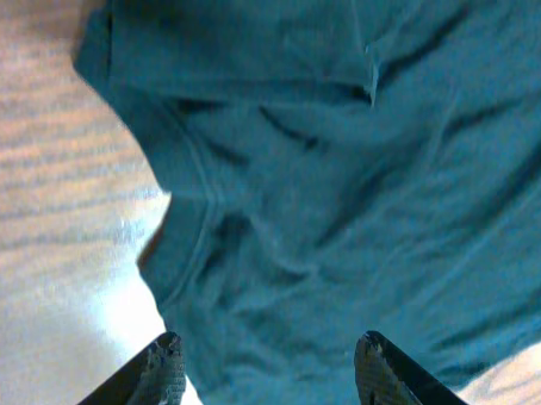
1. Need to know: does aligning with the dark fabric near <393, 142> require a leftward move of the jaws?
no
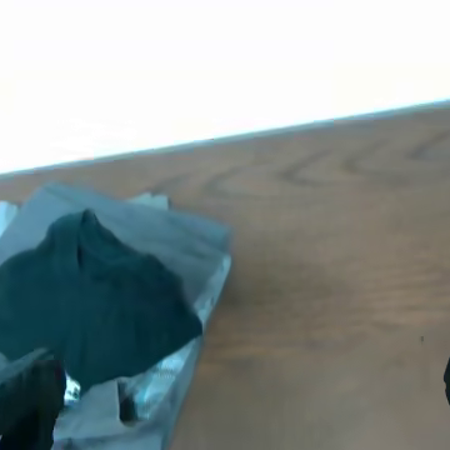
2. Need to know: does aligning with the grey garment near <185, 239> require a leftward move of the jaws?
yes
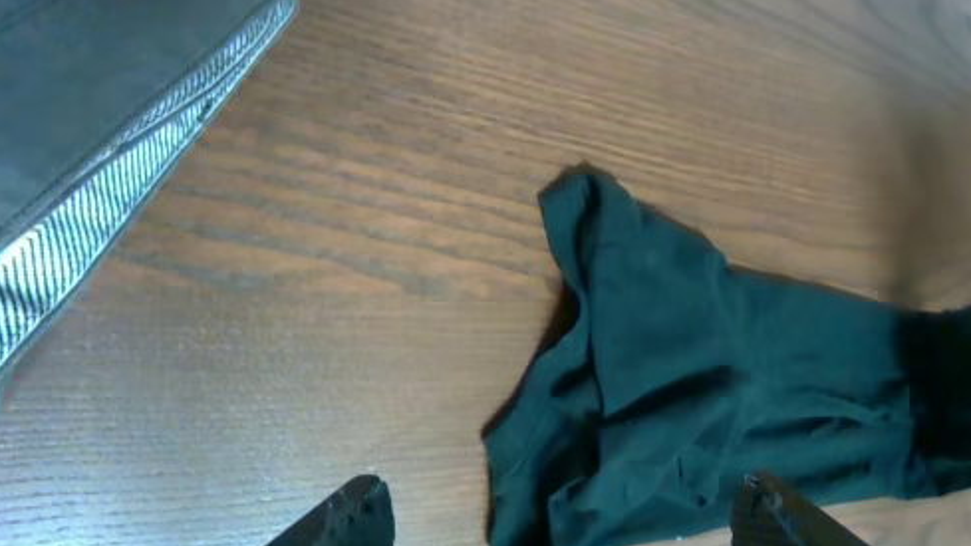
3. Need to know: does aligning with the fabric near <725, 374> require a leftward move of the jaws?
no
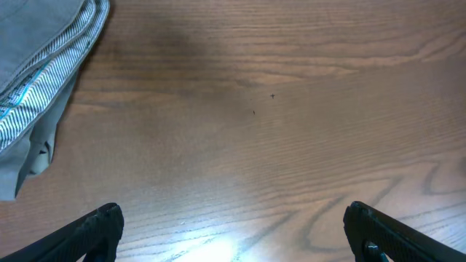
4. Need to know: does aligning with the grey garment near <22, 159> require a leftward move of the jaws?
yes
